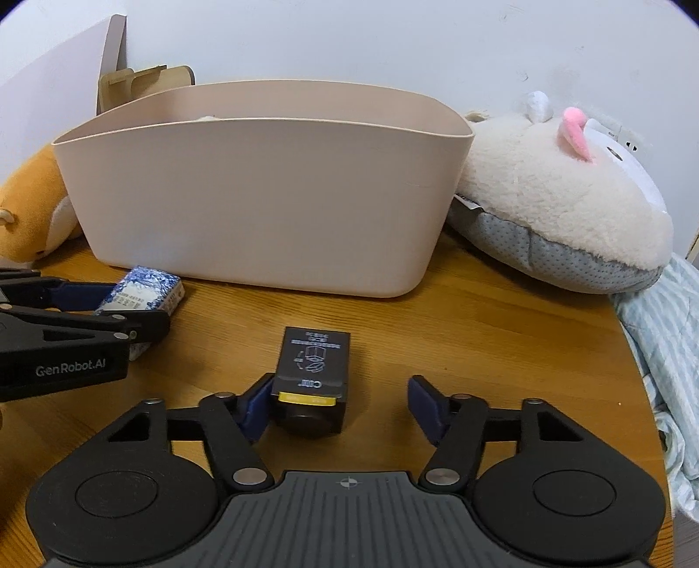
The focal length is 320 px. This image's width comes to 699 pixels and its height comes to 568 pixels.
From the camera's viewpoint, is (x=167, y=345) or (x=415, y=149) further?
(x=167, y=345)

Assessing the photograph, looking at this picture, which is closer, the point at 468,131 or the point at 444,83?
the point at 468,131

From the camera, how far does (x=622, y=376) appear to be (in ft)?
0.61

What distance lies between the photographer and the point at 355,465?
139 mm

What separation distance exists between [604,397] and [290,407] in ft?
0.70

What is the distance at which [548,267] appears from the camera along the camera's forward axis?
7.83 inches

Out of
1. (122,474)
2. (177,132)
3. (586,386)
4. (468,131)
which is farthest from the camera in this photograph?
(586,386)

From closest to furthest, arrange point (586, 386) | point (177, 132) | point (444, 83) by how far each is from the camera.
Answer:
point (177, 132), point (586, 386), point (444, 83)

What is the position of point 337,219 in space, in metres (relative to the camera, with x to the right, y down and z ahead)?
(-0.005, -0.044, 0.163)

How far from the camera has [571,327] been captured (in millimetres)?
221

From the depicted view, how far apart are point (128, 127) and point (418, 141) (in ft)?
0.92

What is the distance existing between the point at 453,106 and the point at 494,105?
0.198 ft

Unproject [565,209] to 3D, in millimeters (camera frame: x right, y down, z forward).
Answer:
(143, -63, 173)

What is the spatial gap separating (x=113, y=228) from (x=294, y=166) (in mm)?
142

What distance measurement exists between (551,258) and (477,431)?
172 millimetres

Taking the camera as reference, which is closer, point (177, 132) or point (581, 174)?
point (177, 132)

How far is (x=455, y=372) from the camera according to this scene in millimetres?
182

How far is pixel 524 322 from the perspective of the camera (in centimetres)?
22.0

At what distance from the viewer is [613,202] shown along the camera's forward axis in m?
0.16

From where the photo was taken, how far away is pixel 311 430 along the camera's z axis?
0.14 metres

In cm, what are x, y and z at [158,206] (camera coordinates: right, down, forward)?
(-11.0, -5.8, 16.1)

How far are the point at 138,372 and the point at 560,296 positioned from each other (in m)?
0.33

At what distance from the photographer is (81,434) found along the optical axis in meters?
0.12
